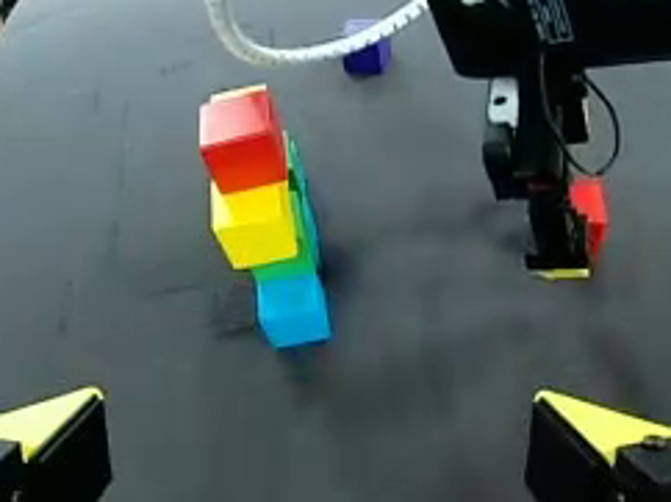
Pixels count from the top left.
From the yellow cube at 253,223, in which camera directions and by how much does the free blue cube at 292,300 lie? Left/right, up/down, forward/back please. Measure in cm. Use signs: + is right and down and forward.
(+1.5, +4.0, +3.5)
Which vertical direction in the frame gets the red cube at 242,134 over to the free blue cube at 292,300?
down
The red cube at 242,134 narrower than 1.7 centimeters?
No
